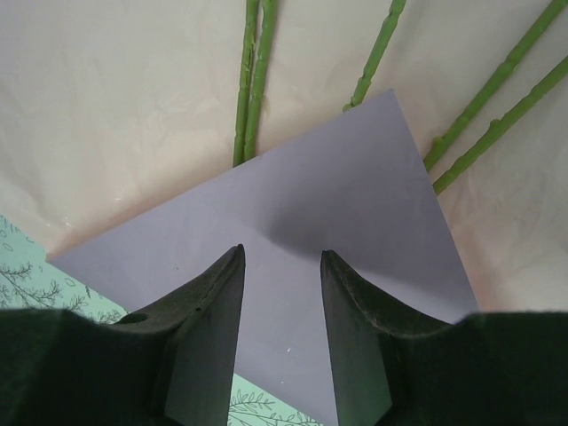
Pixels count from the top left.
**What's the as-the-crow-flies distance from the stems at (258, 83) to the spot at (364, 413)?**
about 143 millimeters

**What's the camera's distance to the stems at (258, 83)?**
about 167 millimeters

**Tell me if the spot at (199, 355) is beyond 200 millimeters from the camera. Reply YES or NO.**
NO

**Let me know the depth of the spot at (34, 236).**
about 261 millimeters

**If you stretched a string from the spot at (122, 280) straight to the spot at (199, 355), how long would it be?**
about 189 millimeters

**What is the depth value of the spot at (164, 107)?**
about 192 millimeters

